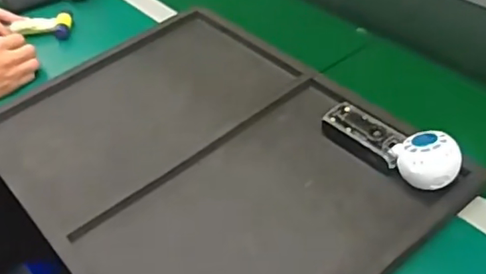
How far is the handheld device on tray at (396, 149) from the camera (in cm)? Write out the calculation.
Edge pixels: (342, 102), (453, 182)
Physical span ≈ 15.8 cm
Span in pixels = sqrt((453 - 342)^2 + (182 - 102)^2) = 137 px
Focal length ≈ 530 px
Depth = focal length * physical span / span in pixels = 530 * 15.8 / 137 = 61.1 cm
